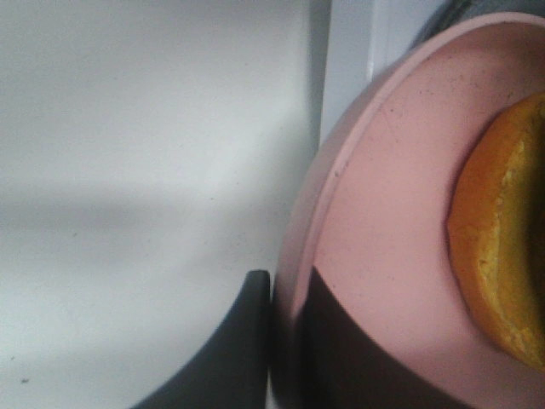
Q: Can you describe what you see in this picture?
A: A pink dish holding a yellow-orange item sits over a pale surface, with dark gripper tips at the bottom edge of the view.
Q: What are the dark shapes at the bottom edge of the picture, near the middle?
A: Your gripper's fingertips
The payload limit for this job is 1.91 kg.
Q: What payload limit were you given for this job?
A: 1.91 kg
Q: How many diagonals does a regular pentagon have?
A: A regular pentagon has five diagonals.
Q: So how far away from us is pixel 7,219 in this picture?
A: Close to 0.148 m.
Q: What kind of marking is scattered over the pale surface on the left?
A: Small light specks
Q: Between pixel 140,146 and pixel 335,267, which is nearer the lens?
A: Pixel 335,267 is closer.
Q: Find the depth of the plate at 383,214.
A: The plate at 383,214 sits about 0.145 m away.
Q: So how far away from us is pixel 505,104 in this picture?
A: Depth: 0.158 m.
